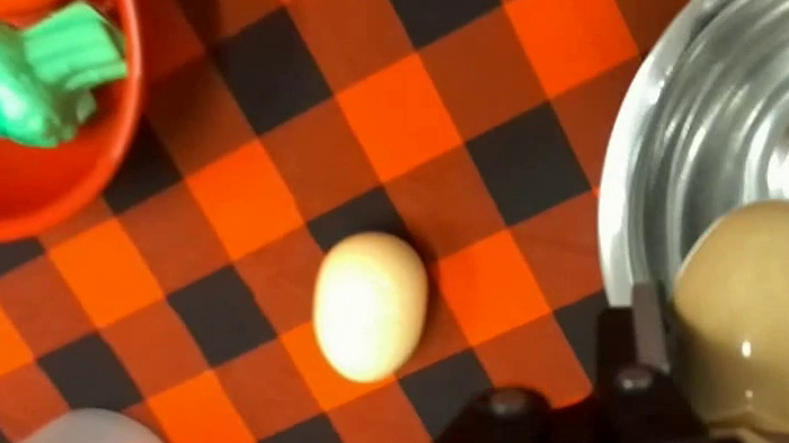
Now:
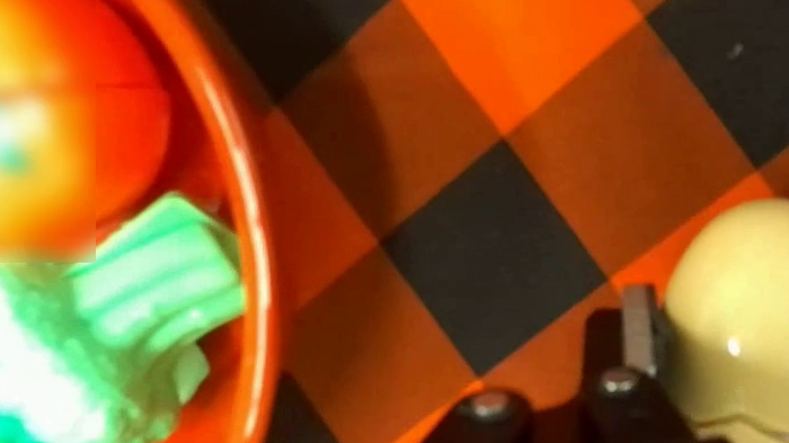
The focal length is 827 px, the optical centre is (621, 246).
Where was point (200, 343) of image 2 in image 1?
[92, 90]
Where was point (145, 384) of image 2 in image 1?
[62, 107]
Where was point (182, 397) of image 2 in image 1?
[79, 119]
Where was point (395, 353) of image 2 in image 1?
[211, 115]
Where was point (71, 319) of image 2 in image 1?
[23, 63]
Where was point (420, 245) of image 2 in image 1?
[231, 56]
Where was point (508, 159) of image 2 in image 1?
[286, 17]
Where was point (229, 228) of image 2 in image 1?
[117, 26]
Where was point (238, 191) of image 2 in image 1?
[126, 16]
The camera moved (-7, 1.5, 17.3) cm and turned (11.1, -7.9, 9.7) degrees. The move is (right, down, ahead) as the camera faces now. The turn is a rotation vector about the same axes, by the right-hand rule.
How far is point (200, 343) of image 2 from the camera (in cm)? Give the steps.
Same point in image 1: (92, 90)
Lens distortion: small
Without the rotation = (92, 90) rotated by (-11.1, 7.9, -9.7) degrees = (240, 331)
Disparity in x = 240 - 200 = 40 px
Pixels from centre = 240 - 621 = -381 px
Depth = (focal length * move right - pixels from centre * move ahead) / disparity = (827 * (-7) - (-381) * 17.3) / 40 = (-5789 - (-6591.3)) / 40 = 802.3 / 40 = 20.1 cm
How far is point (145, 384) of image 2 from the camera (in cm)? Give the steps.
Same point in image 1: (62, 107)
Lens distortion: small
Without the rotation = (62, 107) rotated by (-11.1, 7.9, -9.7) degrees = (215, 351)
Disparity in x = 215 - 145 = 70 px
Pixels from centre = 215 - 621 = -406 px
Depth = (focal length * move right - pixels from centre * move ahead) / disparity = (827 * (-7) - (-406) * 17.3) / 70 = (-5789 - (-7023.8)) / 70 = 1234.8 / 70 = 17.6 cm
